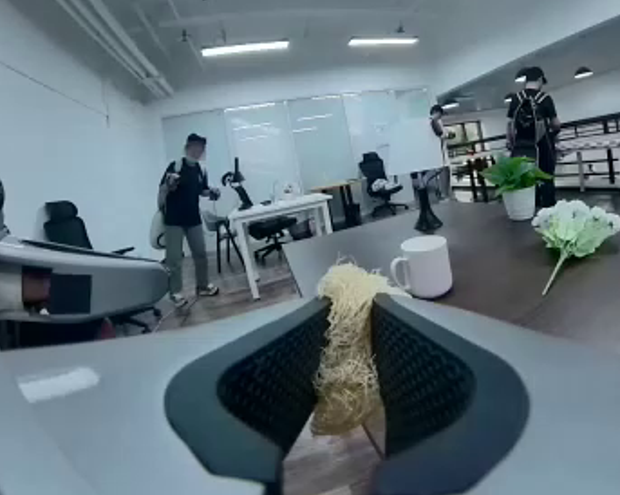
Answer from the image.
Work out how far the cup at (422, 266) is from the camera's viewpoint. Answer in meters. Estimated at 0.441 meters.
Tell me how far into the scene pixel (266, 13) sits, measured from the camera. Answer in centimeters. About 311.4 centimeters.
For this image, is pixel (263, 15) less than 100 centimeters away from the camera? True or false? False
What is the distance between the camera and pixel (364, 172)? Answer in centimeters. 458.9 centimeters.
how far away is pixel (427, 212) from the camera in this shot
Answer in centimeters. Looks like 84.1 centimeters.
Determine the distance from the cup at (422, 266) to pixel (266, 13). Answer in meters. I'd say 4.443 meters.
